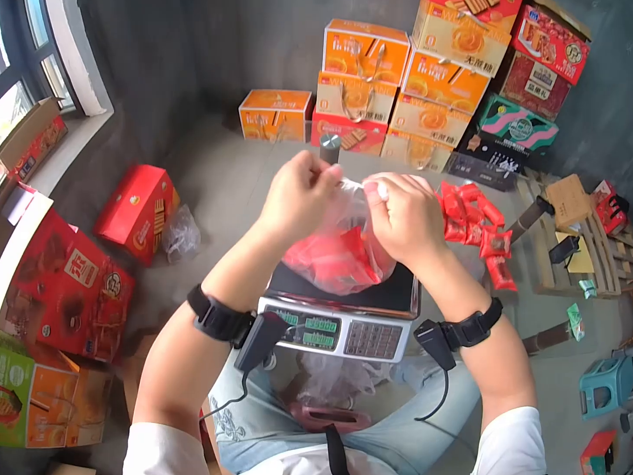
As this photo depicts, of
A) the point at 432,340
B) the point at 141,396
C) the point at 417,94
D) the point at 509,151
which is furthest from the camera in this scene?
the point at 509,151

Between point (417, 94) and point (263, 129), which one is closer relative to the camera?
point (417, 94)

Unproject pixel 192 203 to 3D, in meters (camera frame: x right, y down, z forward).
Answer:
(-0.666, -0.180, 1.320)

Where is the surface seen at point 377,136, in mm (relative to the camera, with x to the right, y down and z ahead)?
(346, -572, 1424)

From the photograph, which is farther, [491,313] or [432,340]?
[432,340]

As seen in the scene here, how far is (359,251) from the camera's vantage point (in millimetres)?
349

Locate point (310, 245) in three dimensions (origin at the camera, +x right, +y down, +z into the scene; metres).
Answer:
(-0.008, 0.011, 0.390)

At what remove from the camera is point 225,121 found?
1.578m

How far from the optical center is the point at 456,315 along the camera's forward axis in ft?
0.875

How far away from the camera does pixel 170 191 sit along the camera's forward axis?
120.1 cm

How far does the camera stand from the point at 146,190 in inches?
39.87

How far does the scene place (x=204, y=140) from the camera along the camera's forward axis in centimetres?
152.2

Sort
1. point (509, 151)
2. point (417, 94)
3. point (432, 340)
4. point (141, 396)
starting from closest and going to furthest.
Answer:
point (141, 396) → point (432, 340) → point (417, 94) → point (509, 151)

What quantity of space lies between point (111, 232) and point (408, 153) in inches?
62.16

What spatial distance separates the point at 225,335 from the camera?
23.5cm

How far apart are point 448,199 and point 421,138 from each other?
78.9 cm

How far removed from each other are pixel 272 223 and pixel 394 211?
12.8 cm

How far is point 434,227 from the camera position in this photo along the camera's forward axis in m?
0.280

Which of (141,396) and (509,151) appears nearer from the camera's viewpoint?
(141,396)

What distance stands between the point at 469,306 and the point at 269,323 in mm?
219

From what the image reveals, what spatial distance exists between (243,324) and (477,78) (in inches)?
52.07

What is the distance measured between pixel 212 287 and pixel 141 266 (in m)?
1.074

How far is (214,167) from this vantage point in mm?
1476
